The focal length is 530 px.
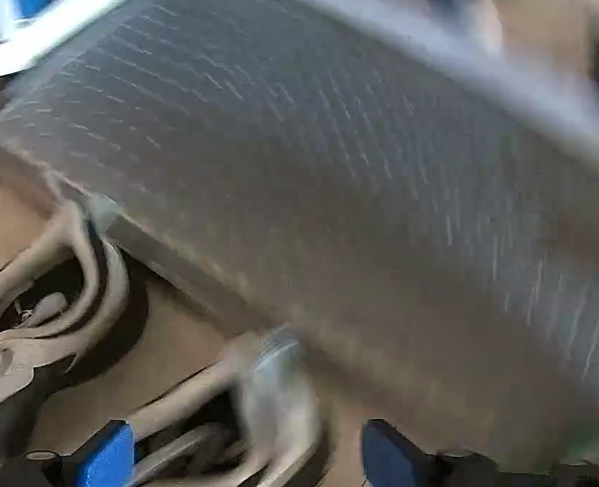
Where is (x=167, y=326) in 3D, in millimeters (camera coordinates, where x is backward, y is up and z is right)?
(-362, -57, -91)

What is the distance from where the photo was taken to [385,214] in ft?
1.245

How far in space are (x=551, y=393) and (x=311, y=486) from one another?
17.5 cm

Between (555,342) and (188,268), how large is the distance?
10.25 inches

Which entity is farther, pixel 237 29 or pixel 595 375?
pixel 237 29

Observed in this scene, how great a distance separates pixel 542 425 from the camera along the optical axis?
1.054 ft

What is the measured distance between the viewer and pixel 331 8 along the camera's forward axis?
481 mm

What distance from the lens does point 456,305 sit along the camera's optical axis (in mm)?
353

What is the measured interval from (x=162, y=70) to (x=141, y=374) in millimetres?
248

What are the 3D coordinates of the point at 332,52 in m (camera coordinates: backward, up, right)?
(-0.452, 0.166, 0.030)

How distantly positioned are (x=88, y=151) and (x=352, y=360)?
0.813 feet

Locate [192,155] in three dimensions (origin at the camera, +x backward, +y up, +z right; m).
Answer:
(-0.390, 0.066, -0.078)

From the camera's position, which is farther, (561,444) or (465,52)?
(465,52)

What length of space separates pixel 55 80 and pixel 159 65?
0.092m

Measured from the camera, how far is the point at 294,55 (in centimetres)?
44.7

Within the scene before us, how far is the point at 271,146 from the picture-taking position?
398 millimetres

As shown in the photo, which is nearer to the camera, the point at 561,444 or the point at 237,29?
the point at 561,444

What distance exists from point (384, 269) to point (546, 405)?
147mm

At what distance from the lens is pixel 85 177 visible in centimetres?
37.9

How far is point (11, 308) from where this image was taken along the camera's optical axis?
294 millimetres

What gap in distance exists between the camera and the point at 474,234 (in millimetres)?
379
